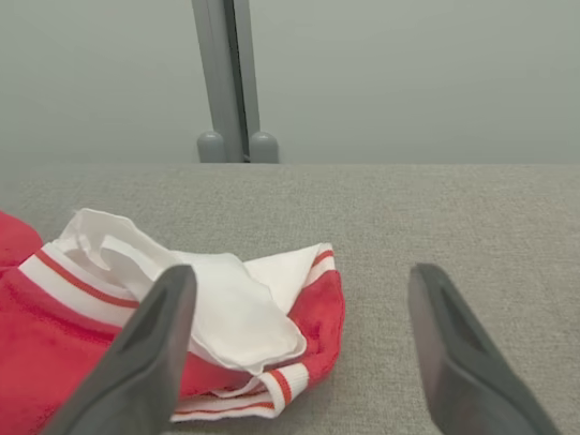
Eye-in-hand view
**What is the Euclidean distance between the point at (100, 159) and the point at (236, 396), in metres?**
I get 0.646m.

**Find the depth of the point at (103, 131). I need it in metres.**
Depth: 0.762m.

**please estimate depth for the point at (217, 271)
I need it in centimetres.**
It's about 22.1cm away.

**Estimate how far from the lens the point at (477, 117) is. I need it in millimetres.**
Estimated at 694mm.

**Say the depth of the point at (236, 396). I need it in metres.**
It's 0.218m away.

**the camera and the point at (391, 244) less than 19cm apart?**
no

